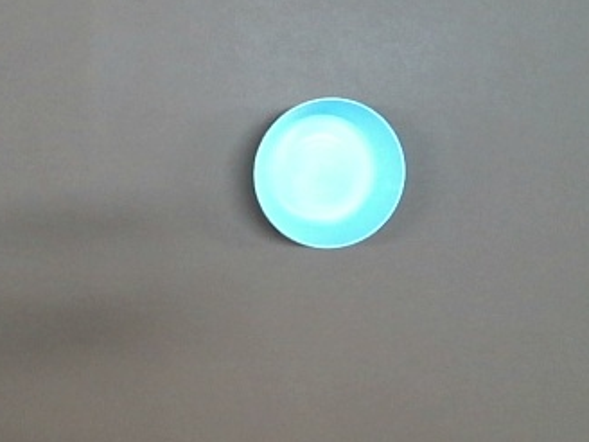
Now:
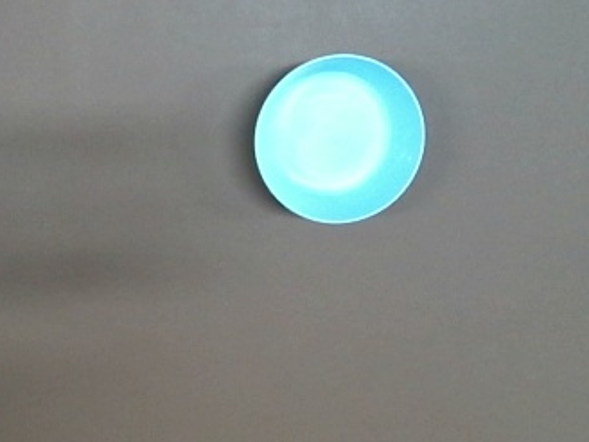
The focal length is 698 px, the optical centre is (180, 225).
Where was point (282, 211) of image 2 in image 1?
[279, 238]
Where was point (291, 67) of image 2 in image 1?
[285, 109]
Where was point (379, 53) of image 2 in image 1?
[364, 97]
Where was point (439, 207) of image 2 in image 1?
[420, 236]
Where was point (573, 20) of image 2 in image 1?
[533, 70]
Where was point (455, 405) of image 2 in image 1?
[441, 422]
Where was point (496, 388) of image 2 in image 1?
[479, 406]
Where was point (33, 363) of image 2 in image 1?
[49, 381]
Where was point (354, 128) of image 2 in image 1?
[343, 164]
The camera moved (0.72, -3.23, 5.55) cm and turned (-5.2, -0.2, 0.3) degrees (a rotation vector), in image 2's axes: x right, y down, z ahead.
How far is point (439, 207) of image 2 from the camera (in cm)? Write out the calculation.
Same point in image 1: (420, 236)
Lens distortion: small
Corrected for the turn = (420, 236) rotated by (5.2, 0.2, -0.3) degrees = (423, 171)
Disparity in y = 171 - 207 = -36 px
Pixels from centre = 171 - 225 = -54 px
Depth = (focal length · move down - pixels from centre · move ahead) / disparity = (698 · (-3.23) - (-54) · 5.55) / (-36) = (-2254.54 - (-299.7)) / (-36) = -1954.84 / (-36) = 54.3 cm
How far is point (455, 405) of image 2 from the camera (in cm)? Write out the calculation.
Same point in image 1: (441, 422)
Lens distortion: small
Corrected for the turn = (441, 422) rotated by (5.2, 0.2, -0.3) degrees = (439, 354)
Disparity in y = 354 - 405 = -51 px
Pixels from centre = 354 - 225 = 129 px
Depth = (focal length · move down - pixels from centre · move ahead) / disparity = (698 · (-3.23) - 129 · 5.55) / (-51) = (-2254.54 - 715.95) / (-51) = -2970.49 / (-51) = 58.2 cm
